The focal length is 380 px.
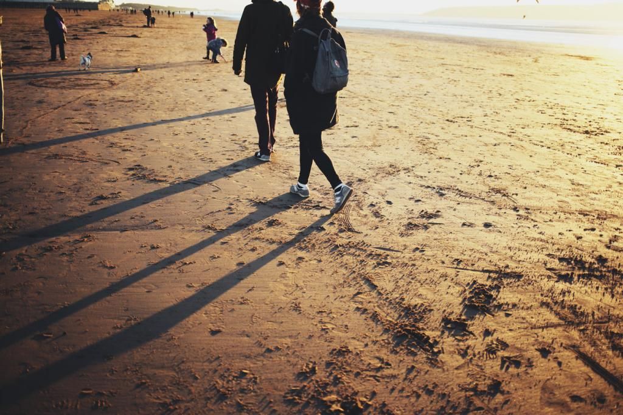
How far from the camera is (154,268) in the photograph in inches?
115

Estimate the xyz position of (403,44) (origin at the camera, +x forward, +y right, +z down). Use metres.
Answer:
(25.67, 6.24, -11.13)

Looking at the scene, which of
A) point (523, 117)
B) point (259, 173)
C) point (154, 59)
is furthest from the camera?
point (154, 59)

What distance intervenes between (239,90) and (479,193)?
6913 mm

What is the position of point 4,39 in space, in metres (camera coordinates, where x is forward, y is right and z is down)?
(17.52, -14.27, -7.79)

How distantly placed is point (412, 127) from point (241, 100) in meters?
3.92

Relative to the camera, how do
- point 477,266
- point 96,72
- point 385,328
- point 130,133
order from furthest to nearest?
point 96,72 → point 130,133 → point 477,266 → point 385,328

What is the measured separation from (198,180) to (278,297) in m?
2.30

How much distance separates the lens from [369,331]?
238 centimetres

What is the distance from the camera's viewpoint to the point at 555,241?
11.2 feet

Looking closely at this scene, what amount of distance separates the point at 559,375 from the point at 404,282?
1.08 m

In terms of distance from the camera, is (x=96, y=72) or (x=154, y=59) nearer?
(x=96, y=72)

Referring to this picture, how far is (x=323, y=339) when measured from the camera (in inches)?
90.8

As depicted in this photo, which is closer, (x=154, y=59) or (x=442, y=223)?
(x=442, y=223)

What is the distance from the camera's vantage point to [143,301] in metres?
2.55

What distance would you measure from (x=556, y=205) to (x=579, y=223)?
1.21 feet

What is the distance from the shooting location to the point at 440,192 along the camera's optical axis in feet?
14.2

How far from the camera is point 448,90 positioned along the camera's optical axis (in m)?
9.95

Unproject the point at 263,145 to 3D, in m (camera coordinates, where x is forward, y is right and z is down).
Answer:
(5.04, -0.64, -0.83)

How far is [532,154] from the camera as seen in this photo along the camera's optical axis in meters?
5.59

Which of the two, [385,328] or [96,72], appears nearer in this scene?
[385,328]

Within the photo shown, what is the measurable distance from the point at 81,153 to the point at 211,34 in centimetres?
1157

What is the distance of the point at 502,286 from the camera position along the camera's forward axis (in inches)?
111
